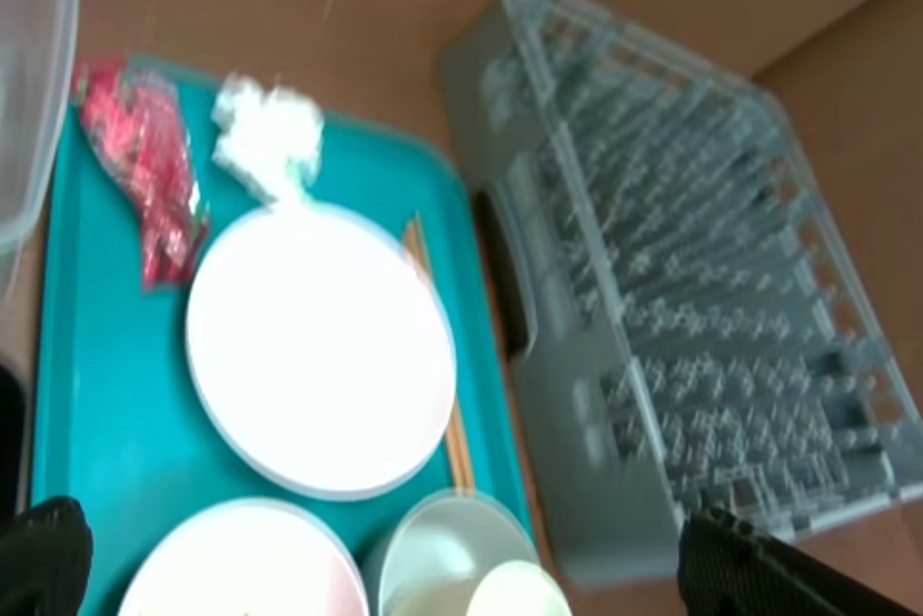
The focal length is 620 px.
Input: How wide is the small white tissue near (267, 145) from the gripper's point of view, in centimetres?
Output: 6.4 cm
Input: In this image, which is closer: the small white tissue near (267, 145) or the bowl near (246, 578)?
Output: the bowl
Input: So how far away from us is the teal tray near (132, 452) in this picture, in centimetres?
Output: 31.7 cm
